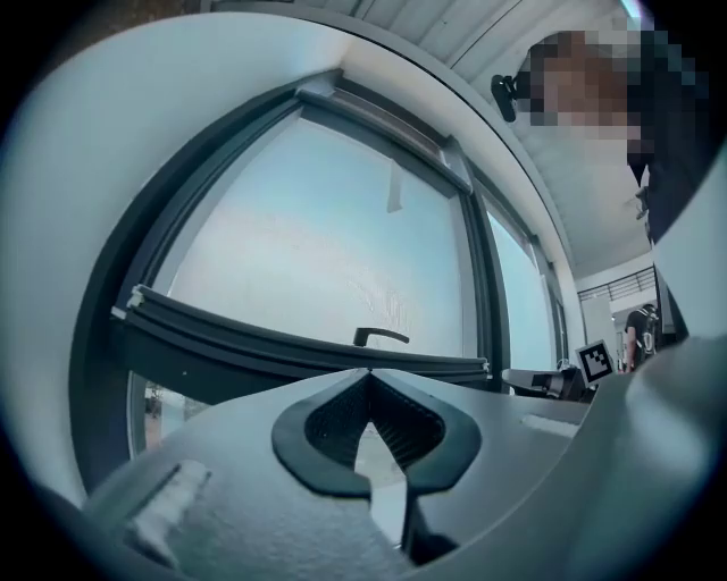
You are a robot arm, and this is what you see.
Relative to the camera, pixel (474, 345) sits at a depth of 18 in.
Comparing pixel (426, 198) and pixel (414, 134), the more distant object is pixel (414, 134).
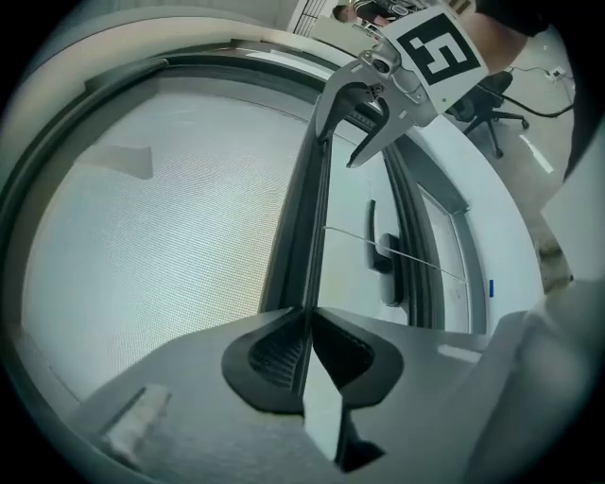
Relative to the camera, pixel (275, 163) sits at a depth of 9 in.
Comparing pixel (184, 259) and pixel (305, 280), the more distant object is pixel (184, 259).
